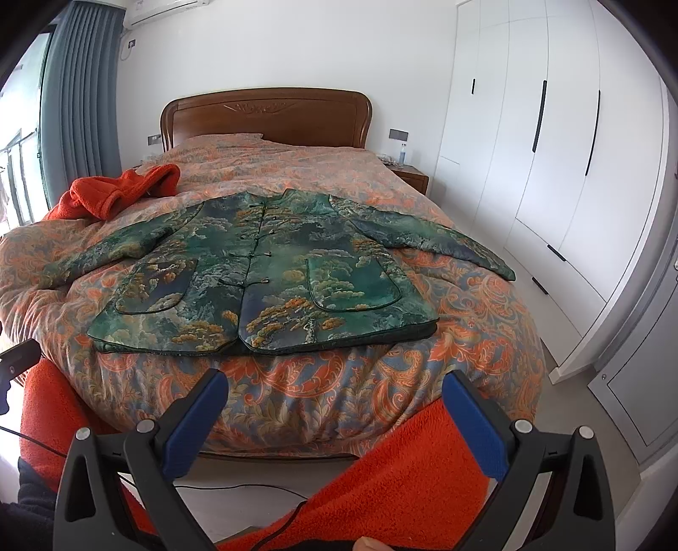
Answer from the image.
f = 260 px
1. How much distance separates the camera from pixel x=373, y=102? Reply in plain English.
I'd say 5.8ft.
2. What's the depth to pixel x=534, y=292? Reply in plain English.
About 3.8ft.
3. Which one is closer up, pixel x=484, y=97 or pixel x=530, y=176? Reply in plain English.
That would be pixel x=530, y=176.
